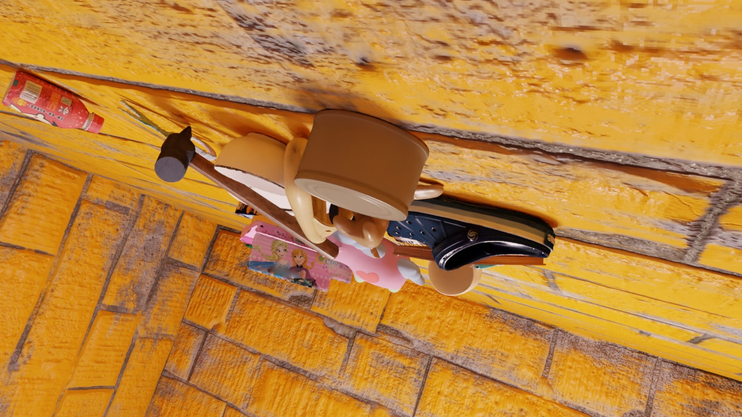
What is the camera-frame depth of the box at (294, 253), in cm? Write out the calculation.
Edge pixels: (240, 239), (352, 273)
Physical size across the view ≈ 23.8 cm
Apparent size = √((352 − 240)² + (273 − 239)²) = 117 px
Focal length ≈ 530 px
Distance from the camera = focal length × physical size / apparent size = 530 × 23.8 / 117 = 107.8 cm
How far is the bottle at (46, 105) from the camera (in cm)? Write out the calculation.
Edge pixels: (8, 84), (102, 125)
Physical size across the view ≈ 16.3 cm
Apparent size = √((102 − 8)² + (125 − 84)²) = 103 px
Distance from the camera = focal length × physical size / apparent size = 530 × 16.3 / 103 = 83.9 cm
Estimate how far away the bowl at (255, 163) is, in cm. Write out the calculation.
Edge pixels: (215, 160), (283, 160)
Physical size across the view ≈ 9.4 cm
Apparent size = 283 − 215 = 68 px
Distance from the camera = focal length × physical size / apparent size = 530 × 9.4 / 68 = 73.3 cm
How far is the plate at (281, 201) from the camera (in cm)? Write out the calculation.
Edge pixels: (238, 207), (338, 208)
Physical size across the view ≈ 17.1 cm
Apparent size = √((338 − 238)² + (208 − 207)²) = 100 px
Distance from the camera = focal length × physical size / apparent size = 530 × 17.1 / 100 = 90.6 cm
